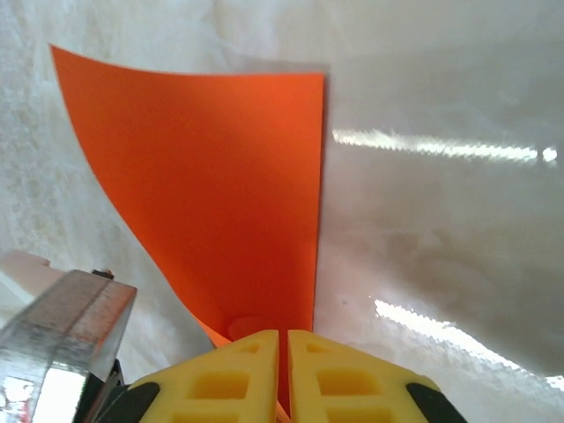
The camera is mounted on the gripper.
**How much reach is still needed along the approach axis to get level with the thin bright orange paper sheet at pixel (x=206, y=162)? (in cm) Roughly is fine.**
7

**How far should the hand move laterally to line up with the thin bright orange paper sheet? (in cm) Roughly is fine.**
left by 3

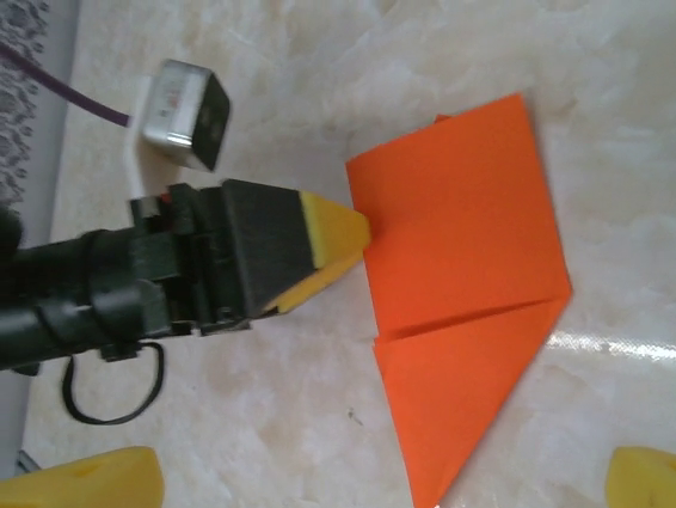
**How much reach is still needed along the approach axis to get level with the thin bright orange paper sheet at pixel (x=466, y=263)? (in cm) Roughly is fine.**
15

**How far should the hand move laterally to line up with the thin bright orange paper sheet? (in cm) Roughly is fine.**
right by 4

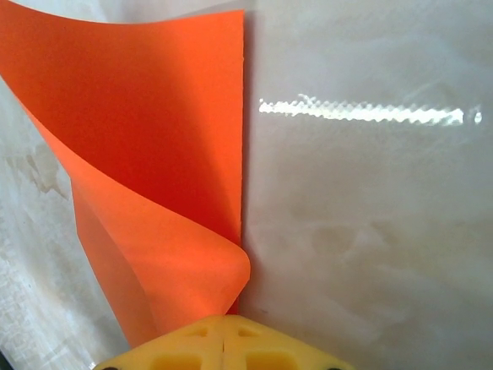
**How much reach is still needed along the approach axis to get level with the thin bright orange paper sheet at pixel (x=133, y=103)? (in cm) Roughly is fine.**
3

